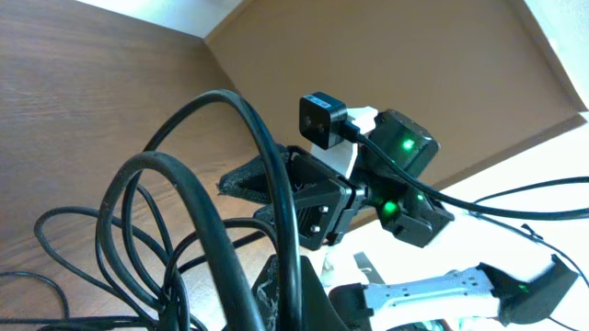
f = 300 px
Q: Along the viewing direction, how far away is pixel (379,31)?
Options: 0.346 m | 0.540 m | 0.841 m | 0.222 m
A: 0.841 m
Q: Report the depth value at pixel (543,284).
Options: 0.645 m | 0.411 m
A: 0.411 m
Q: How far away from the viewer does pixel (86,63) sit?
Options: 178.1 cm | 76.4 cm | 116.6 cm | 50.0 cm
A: 50.0 cm
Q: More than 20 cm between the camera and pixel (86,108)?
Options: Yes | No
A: Yes
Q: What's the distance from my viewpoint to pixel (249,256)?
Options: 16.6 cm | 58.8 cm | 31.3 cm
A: 58.8 cm
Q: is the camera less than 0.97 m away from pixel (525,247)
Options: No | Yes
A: Yes
